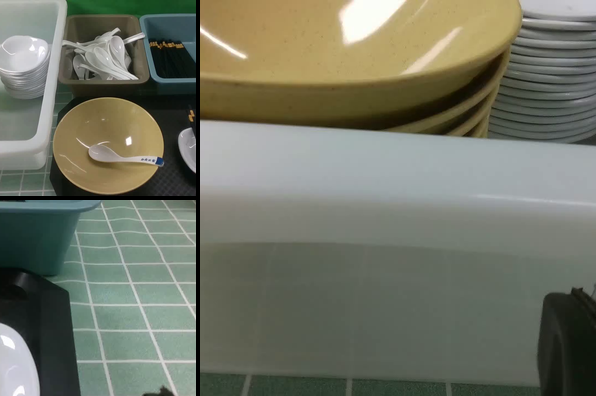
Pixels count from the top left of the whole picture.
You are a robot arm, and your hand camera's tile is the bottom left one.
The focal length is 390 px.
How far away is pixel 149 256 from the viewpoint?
0.489 meters

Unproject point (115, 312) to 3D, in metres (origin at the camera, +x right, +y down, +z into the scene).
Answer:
(0.017, 0.015, 0.385)

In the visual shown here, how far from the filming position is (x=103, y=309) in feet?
1.275

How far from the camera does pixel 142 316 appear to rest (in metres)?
0.387

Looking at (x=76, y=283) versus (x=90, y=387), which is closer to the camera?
(x=90, y=387)

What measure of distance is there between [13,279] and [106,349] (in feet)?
0.413

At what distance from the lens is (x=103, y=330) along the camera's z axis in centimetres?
36.2

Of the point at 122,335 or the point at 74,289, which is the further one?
the point at 74,289

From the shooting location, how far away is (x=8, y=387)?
259mm

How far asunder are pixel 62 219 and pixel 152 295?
12.4cm

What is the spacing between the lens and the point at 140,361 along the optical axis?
33.3 centimetres

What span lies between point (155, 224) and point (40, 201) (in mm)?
174

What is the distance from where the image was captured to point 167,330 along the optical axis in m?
0.373

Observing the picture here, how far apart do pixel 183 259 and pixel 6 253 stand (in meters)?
0.219

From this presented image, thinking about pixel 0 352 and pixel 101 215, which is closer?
pixel 0 352

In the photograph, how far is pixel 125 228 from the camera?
21.37 inches

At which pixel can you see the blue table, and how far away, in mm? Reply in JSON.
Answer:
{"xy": [175, 307], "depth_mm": 404}

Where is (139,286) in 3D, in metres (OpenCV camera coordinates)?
(0.045, -0.012, 0.429)
